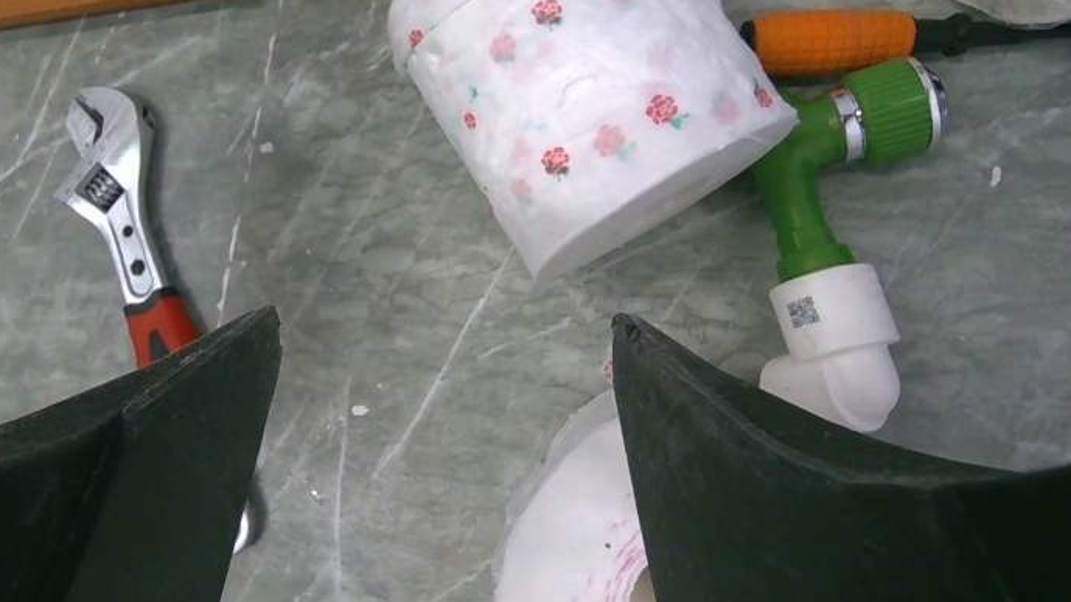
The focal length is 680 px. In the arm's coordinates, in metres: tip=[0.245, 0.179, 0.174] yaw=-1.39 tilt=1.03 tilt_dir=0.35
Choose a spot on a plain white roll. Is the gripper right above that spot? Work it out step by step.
Plain white roll: pixel (571, 559)
Where the gripper would land: (552, 331)
Offset right in the image ~ 0.022 m
Offset up in the image ~ -0.063 m
Image right, in the arm's axes = (cos(yaw), sin(yaw)) = (cos(-1.39), sin(-1.39)) = (0.180, -0.984)
Image up, in the arm's axes = (-sin(yaw), cos(yaw)) = (0.984, 0.180)
Move = offset right * image right + offset up * image up = 0.022 * (0.180, -0.984) + (-0.063) * (0.984, 0.180) = (-0.058, -0.033) m
Goal = tip + move = (0.245, 0.179) + (-0.058, -0.033) = (0.187, 0.146) m
Length of the move = sqrt((-0.058)**2 + (-0.033)**2) = 0.067 m
Lined up (within 0.02 m)? 0.067 >= 0.02, so no
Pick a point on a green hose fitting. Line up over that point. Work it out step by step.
Green hose fitting: pixel (872, 123)
Where the gripper would land: (552, 331)
Offset right in the image ~ 0.128 m
Offset up in the image ~ 0.078 m
Image right, in the arm's axes = (cos(yaw), sin(yaw)) = (cos(-1.39), sin(-1.39)) = (0.180, -0.984)
Image up, in the arm's axes = (-sin(yaw), cos(yaw)) = (0.984, 0.180)
Move = offset right * image right + offset up * image up = 0.128 * (0.180, -0.984) + 0.078 * (0.984, 0.180) = (0.100, -0.112) m
Goal = tip + move = (0.245, 0.179) + (0.100, -0.112) = (0.345, 0.067) m
Length of the move = sqrt(0.100**2 + (-0.112)**2) = 0.150 m
Lined up already (within 0.02 m)? 0.150 >= 0.02, so no
